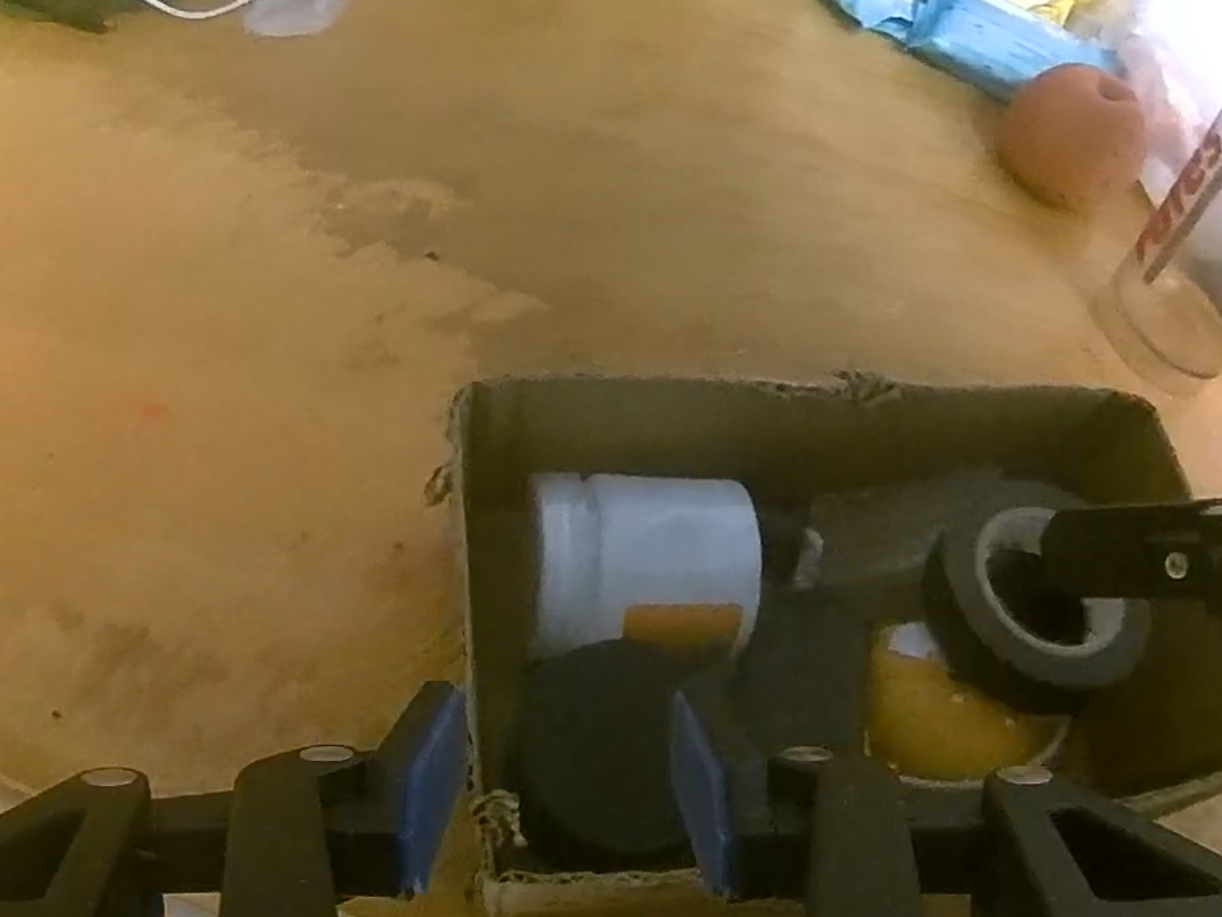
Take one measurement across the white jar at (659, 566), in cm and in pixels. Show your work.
Real span ≈ 6.2 cm
Endpoints: (536, 565), (763, 567)
Span in the image = sqrt((763 - 536)^2 + (567 - 565)^2) = 227 px
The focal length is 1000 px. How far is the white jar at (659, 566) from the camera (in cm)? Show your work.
Distance from the camera = focal length * real span / span in the image = 1000 * 6.2 / 227 = 27.3 cm
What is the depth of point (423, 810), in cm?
10.7
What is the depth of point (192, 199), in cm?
37.8
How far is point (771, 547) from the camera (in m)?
0.308
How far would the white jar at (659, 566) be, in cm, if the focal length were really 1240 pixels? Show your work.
Distance from the camera = focal length * real span / span in the image = 1240 * 6.2 / 227 = 33.9 cm
